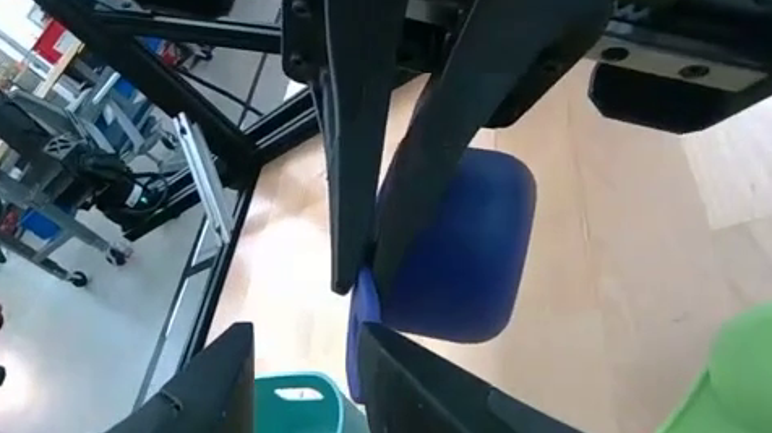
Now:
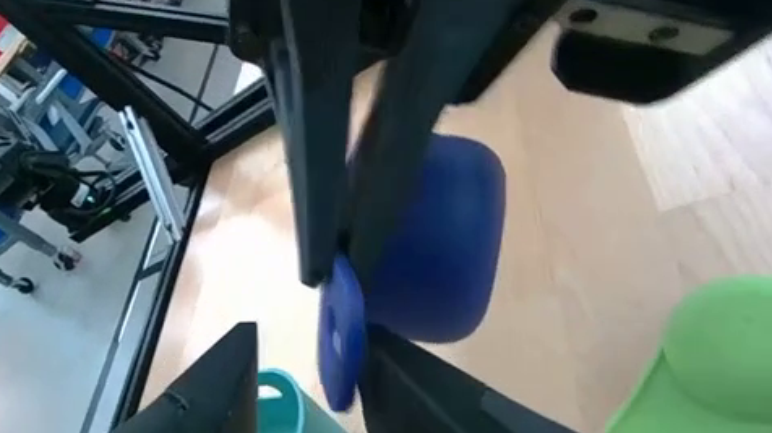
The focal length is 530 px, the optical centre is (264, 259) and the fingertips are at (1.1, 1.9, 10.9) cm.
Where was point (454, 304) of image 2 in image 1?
[477, 309]
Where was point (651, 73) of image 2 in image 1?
[690, 103]
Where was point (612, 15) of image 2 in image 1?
[643, 54]
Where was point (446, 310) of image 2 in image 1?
[468, 315]
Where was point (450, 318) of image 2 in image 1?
[472, 322]
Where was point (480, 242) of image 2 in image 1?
[506, 253]
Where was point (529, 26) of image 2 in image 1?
[556, 70]
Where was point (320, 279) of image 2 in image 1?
[347, 288]
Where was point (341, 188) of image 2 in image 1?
[369, 205]
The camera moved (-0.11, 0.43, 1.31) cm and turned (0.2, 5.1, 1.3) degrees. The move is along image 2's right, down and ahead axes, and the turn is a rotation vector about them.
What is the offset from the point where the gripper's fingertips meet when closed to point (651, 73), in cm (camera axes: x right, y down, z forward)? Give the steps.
In image 1: (690, 103)
Lens distortion: small
Without the rotation = (690, 103) rotated by (-0.2, -5.1, -1.3) degrees = (614, 106)
Shift in x = 614 - 651 = -37 px
Pixels from centre = 614 - 264 = 350 px
Depth = (focal length × move right - pixels from centre × move ahead) / shift = (530 × (-0.11) - 350 × 1.31) / (-37) = (-58.3 - 458.5) / (-37) = -516.8 / (-37) = 14.0 cm
Right of the camera ≈ 10.4 cm
Down from the camera ≈ -4.9 cm
Offset = (right, down, depth) - fingertips = (10.4, -4.9, 14.0) - (1.1, 1.9, 10.9) = (9.3, -6.8, 3.1) cm
Between the fingers? no
